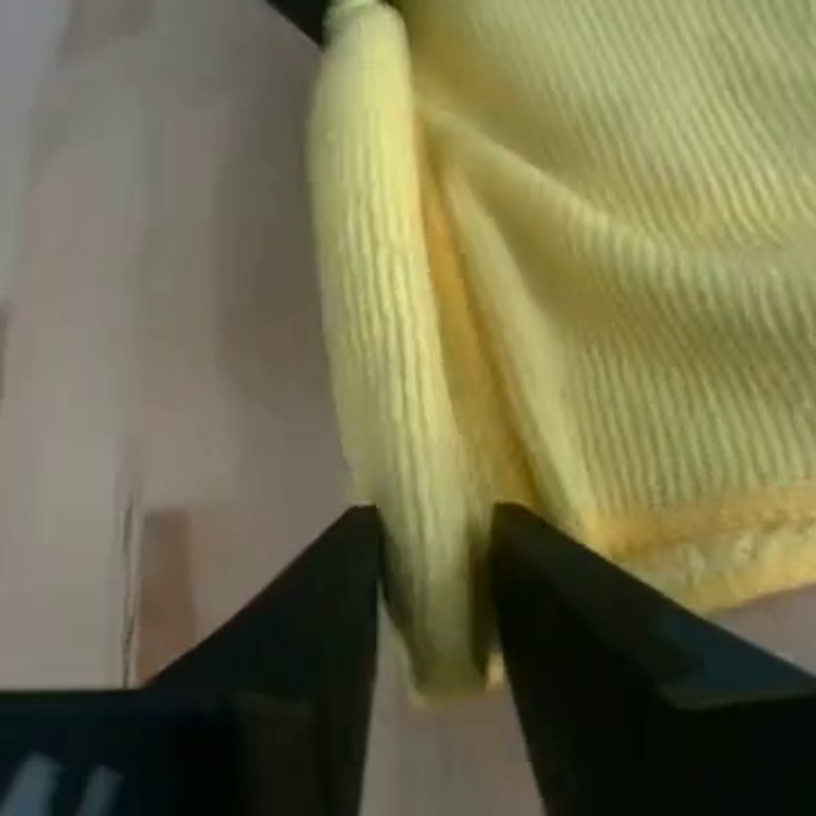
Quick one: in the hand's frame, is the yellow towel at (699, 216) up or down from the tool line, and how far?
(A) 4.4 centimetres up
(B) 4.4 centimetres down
A
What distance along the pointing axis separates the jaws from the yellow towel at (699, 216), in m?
0.022 metres
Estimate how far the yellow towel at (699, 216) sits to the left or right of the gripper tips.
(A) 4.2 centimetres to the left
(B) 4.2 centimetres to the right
B
